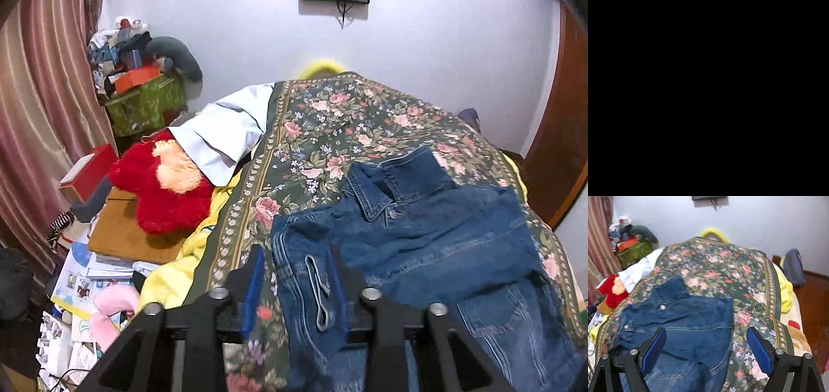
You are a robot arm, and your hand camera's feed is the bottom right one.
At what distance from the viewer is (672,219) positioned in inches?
49.55

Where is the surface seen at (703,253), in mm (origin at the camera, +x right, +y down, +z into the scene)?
(-30, -250, 670)

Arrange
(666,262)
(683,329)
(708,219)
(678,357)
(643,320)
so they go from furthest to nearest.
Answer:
(708,219) → (666,262) → (643,320) → (683,329) → (678,357)

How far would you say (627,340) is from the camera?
0.319 m

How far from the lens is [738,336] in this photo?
293 mm

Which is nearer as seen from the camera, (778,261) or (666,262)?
(666,262)

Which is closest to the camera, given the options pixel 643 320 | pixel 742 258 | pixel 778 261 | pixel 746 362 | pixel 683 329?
pixel 746 362

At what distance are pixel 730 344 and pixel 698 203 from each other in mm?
1479

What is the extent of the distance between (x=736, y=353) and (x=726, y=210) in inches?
55.31

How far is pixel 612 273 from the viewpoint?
1312mm

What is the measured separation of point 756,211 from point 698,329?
1.382 meters

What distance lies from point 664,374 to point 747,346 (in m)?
0.232

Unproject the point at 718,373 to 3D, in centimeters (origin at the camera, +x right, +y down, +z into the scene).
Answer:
(2.5, 17.9, 21.0)

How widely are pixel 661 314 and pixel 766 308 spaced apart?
1.261ft

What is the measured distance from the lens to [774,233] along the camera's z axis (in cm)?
109.5

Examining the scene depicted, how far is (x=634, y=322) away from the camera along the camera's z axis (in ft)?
1.248

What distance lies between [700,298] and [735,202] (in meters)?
1.274

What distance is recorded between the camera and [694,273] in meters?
0.553

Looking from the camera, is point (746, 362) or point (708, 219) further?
point (708, 219)

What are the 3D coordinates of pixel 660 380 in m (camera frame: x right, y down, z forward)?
(-0.121, 0.222, 0.208)

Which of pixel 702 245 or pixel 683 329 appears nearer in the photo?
pixel 683 329

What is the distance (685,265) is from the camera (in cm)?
63.4

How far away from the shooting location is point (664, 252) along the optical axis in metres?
0.759
